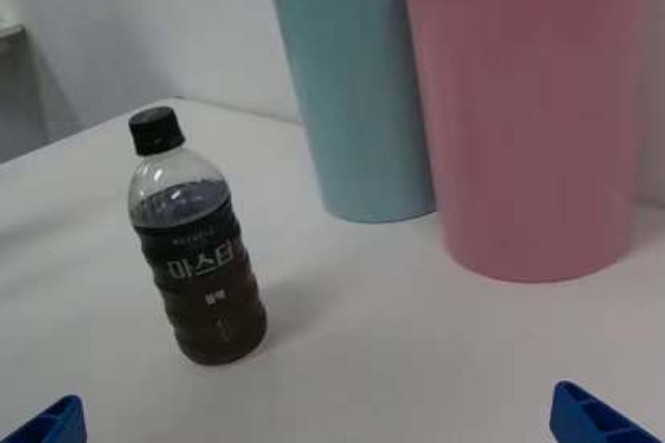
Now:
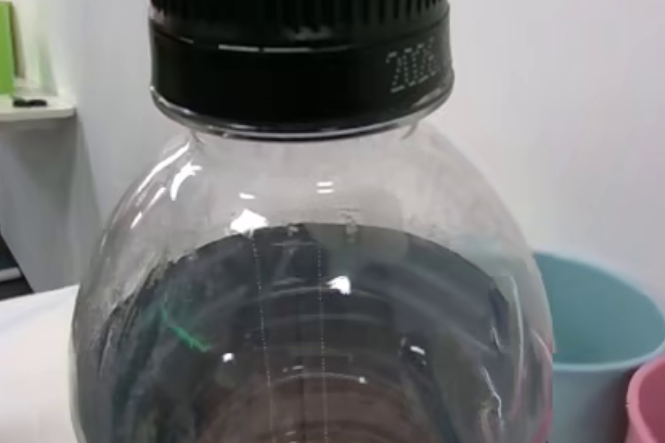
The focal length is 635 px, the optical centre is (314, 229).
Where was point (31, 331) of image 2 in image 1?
[38, 170]
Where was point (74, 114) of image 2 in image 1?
[23, 29]
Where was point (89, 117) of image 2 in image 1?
[36, 26]
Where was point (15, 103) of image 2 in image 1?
out of view
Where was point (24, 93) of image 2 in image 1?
out of view
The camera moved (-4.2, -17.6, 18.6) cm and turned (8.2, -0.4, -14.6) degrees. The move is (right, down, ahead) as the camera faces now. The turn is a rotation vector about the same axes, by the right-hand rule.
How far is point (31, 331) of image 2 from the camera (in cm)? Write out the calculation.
In image 1: (38, 170)
Lens distortion: small
With the camera's turn undone = (38, 170) rotated by (-8.2, 0.4, 14.6) degrees = (58, 194)
Disparity in y = 194 - 331 = -137 px
Pixels from centre = 194 - 229 = -35 px
Depth = (focal length * move down - pixels from centre * move ahead) / disparity = (635 * (-17.6) - (-35) * 18.6) / (-137) = (-11176 - (-651)) / (-137) = -10525 / (-137) = 76.8 cm
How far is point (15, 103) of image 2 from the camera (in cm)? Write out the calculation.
In image 1: out of view, so can't triangulate
Depth by eye ~ 149.2 cm
